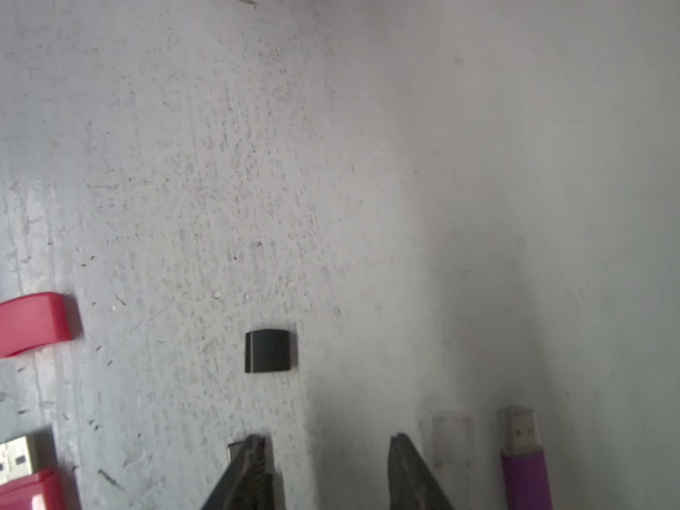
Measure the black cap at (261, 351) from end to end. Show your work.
True size ≈ 1.6 cm
Edges: (245, 351), (289, 351)
Size in the image = 289 - 245 = 44 px
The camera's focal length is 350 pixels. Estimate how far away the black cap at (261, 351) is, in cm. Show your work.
Depth = focal length × true size / size in the image = 350 × 1.6 / 44 = 12.7 cm
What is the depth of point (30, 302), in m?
0.12
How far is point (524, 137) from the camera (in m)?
0.18
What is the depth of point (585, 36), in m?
0.20
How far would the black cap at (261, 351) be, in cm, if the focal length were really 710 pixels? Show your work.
Depth = focal length × true size / size in the image = 710 × 1.6 / 44 = 25.8 cm
